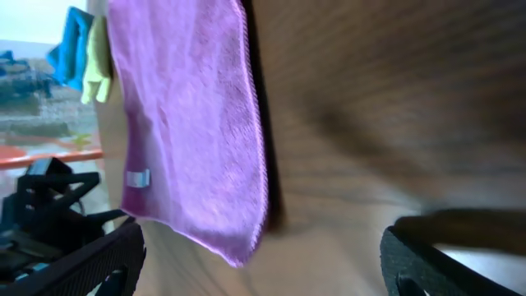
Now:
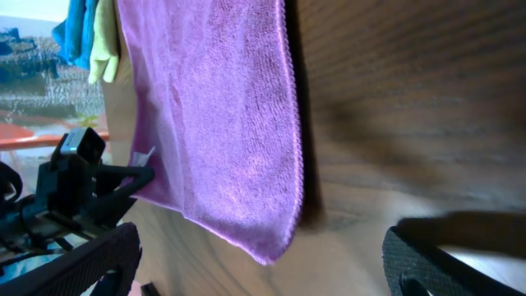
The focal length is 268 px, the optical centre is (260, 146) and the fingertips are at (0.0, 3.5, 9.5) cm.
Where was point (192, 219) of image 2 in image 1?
[181, 231]
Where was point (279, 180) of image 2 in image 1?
[249, 193]
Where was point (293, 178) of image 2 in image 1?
[260, 191]
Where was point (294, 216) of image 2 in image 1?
[261, 224]
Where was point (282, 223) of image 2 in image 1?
[253, 230]
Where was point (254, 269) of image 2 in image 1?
[235, 275]
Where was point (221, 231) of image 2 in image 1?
[205, 241]
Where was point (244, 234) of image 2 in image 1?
[223, 242]
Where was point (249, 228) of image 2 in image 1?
[228, 236]
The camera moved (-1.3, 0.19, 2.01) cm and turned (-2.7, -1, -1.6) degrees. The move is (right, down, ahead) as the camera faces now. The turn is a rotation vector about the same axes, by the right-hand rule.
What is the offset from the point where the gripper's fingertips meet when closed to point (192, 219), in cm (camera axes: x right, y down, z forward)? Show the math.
Same point in image 1: (181, 231)
Lens distortion: small
With the camera's turn undone = (181, 231) rotated by (2.7, 1, 1.6) degrees = (185, 215)
Parallax in x = 185 - 192 = -7 px, too small to triangulate
Depth: about 23.4 cm
Right of the camera = (x - centre x) * depth / focal length = (192 - 260) * 23.4 / 268 = -5.9 cm
Down from the camera = (y - centre y) * depth / focal length = (219 - 146) * 23.4 / 268 = 6.4 cm
From the fingertips = (right, down, depth) - fingertips = (-5.9, 6.4, 23.4) - (0.0, 3.5, 9.5) = (-5.9, 2.9, 13.9) cm
Between the fingers? no
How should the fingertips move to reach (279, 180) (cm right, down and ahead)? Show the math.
Same point in image 1: (249, 193)
Lens distortion: small
With the camera's turn undone = (249, 193) rotated by (2.7, 1, 1.6) degrees = (253, 180)
Parallax in x = 253 - 279 = -26 px
Pixels from centre = 253 - 260 = -7 px
Depth = (focal length * move right - pixels from centre * move ahead) / parallax = (268 * (-1.3) - (-7) * 2.01) / (-26) = (-348.4 - (-14.07)) / (-26) = -334.33 / (-26) = 12.9 cm
Right of the camera = (x - centre x) * depth / focal length = (279 - 260) * 12.9 / 268 = 0.9 cm
Down from the camera = (y - centre y) * depth / focal length = (180 - 146) * 12.9 / 268 = 1.6 cm
From the fingertips = (right, down, depth) - fingertips = (0.9, 1.6, 12.9) - (0.0, 3.5, 9.5) = (0.9, -1.9, 3.4) cm
Between the fingers? no
